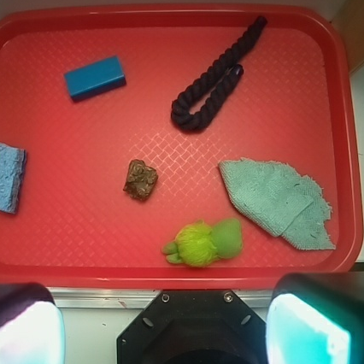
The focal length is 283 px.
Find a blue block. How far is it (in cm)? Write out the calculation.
Pixel: (94, 78)
Edge pixels: (67, 88), (122, 69)
Size in pixels = sqrt((122 - 67)^2 + (88 - 69)^2) = 58 px
Real size ≈ 6.3 cm
Distance from the camera = focal length * real size / size in pixels = 283 * 6.3 / 58 = 30.7 cm
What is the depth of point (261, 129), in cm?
29.6
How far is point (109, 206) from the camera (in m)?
0.293
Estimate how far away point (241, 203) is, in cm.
28.2
